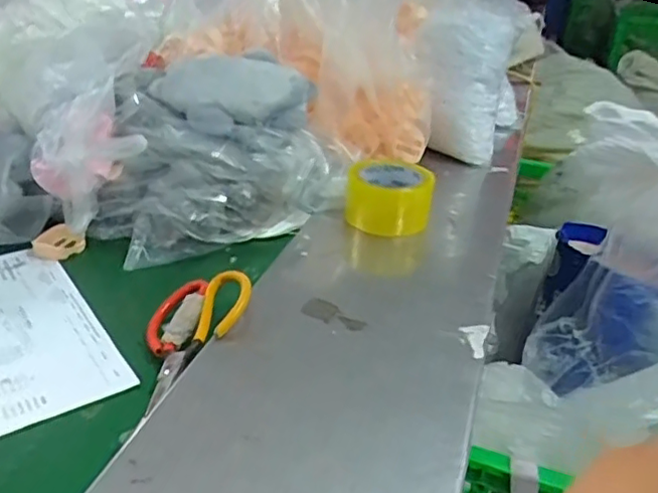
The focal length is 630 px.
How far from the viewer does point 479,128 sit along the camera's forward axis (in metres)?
0.920

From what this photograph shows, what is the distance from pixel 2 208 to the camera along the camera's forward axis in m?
0.730

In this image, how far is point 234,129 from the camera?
0.771 metres

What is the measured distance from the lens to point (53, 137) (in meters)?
0.700

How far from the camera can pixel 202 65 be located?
0.833 meters

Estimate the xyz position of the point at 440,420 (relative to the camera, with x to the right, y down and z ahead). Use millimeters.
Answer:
(88, 138, 500)

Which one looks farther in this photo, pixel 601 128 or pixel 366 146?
pixel 601 128

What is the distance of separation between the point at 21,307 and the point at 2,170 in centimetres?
20.5

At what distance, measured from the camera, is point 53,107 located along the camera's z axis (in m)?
0.754

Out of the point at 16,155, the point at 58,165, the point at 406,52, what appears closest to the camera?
the point at 58,165

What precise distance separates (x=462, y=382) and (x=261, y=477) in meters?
0.195

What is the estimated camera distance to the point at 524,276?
1216mm

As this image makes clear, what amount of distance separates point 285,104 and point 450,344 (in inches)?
14.76

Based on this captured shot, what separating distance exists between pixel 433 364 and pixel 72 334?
0.341 metres

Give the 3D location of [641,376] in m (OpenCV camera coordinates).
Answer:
(0.340, 0.142, 0.687)

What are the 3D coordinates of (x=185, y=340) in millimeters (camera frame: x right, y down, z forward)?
(-132, 87, 582)

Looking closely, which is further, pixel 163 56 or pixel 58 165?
pixel 163 56

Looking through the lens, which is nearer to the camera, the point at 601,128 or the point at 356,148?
the point at 356,148

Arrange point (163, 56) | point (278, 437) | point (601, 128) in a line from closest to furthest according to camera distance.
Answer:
1. point (278, 437)
2. point (163, 56)
3. point (601, 128)

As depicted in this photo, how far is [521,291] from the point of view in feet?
4.013

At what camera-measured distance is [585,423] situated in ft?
2.092

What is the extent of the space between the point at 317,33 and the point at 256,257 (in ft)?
1.084

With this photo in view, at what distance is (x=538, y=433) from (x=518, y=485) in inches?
3.82
